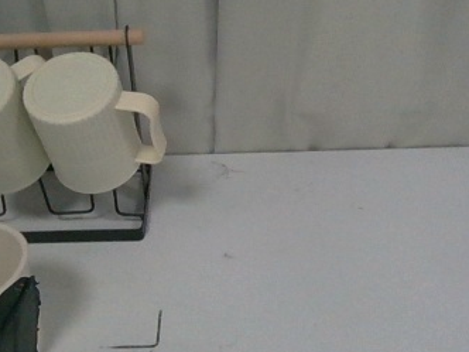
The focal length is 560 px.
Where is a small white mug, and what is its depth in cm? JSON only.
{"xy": [81, 110], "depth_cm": 42.2}
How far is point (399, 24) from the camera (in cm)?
55.1
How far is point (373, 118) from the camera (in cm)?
62.1
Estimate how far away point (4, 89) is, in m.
0.433
